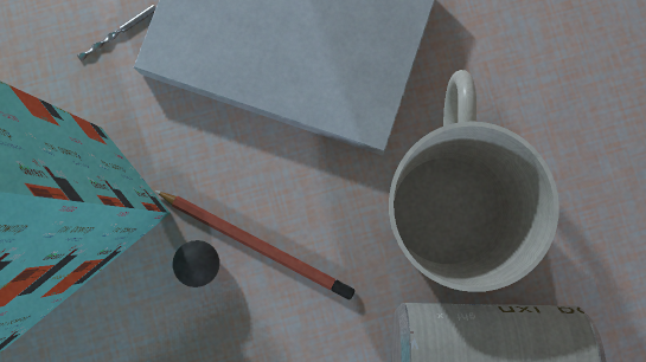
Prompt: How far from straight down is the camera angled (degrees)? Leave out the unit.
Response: 4

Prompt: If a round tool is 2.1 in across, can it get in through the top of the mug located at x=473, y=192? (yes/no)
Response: yes

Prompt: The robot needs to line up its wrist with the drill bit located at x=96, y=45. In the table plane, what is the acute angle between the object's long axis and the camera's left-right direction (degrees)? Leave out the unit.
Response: 35

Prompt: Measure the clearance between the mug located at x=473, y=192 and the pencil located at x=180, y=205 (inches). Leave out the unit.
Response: 1.6

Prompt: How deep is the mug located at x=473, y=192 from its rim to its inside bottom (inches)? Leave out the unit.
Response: 3.5

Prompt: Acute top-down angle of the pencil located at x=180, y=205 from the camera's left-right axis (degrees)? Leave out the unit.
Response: 28

